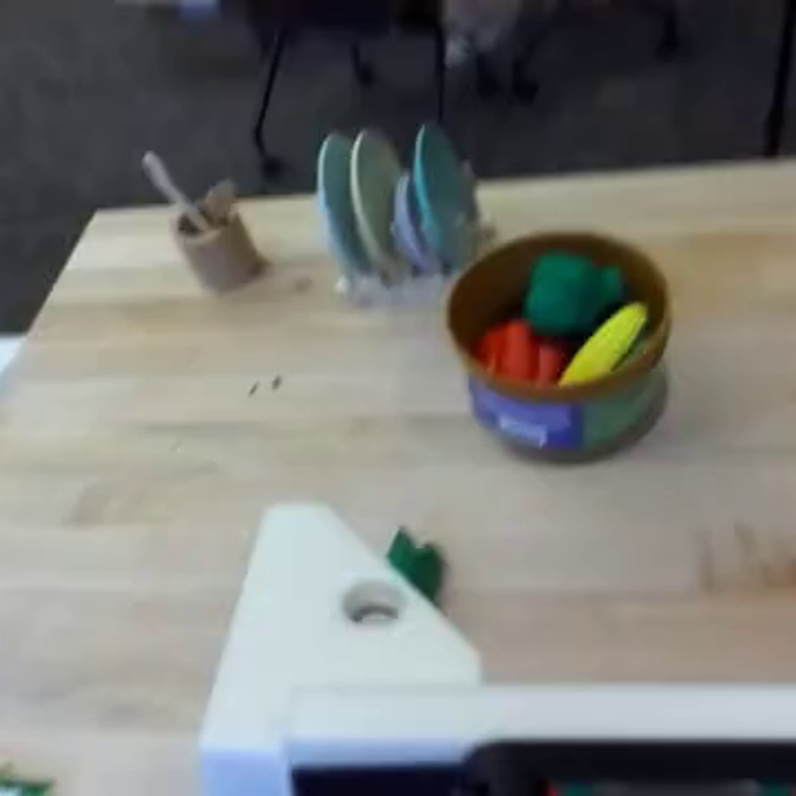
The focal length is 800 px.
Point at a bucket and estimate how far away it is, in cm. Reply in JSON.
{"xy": [578, 421], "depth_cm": 48.3}
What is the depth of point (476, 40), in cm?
250.3
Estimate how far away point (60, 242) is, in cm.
229.1
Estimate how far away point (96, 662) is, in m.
0.504
